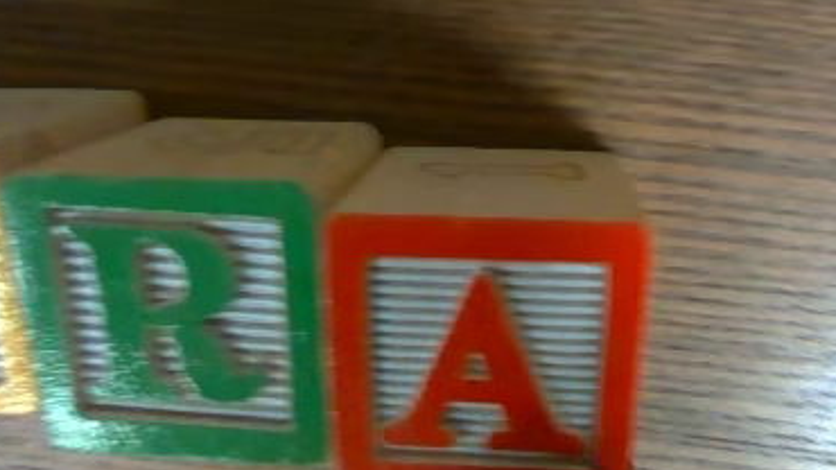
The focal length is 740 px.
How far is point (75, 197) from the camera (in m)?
0.068
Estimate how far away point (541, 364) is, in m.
0.070
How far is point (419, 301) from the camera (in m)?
0.069
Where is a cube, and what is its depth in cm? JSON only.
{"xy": [489, 247], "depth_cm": 6.7}
